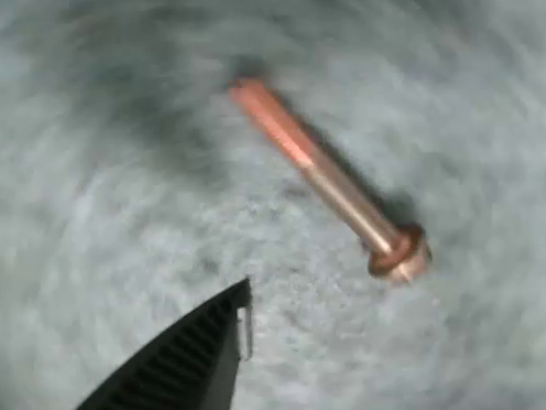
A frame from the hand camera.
The z-distance from the camera to pixel (342,32) is 0.137m.
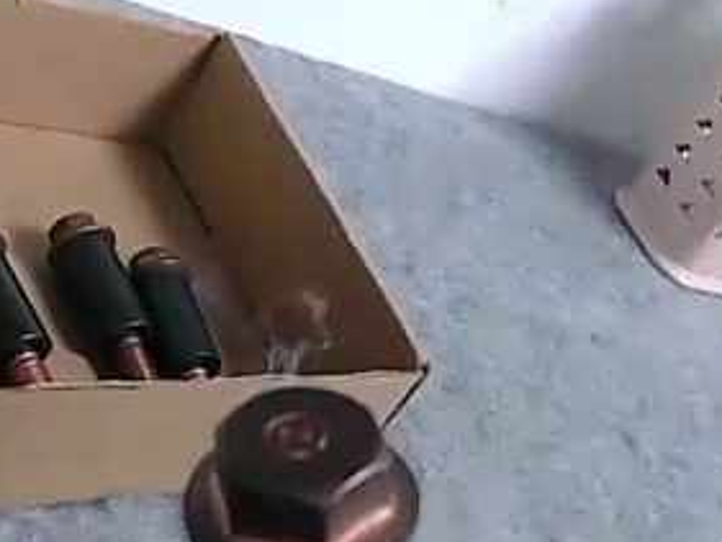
The z-distance from the camera to pixel (137,191) is 0.398m.
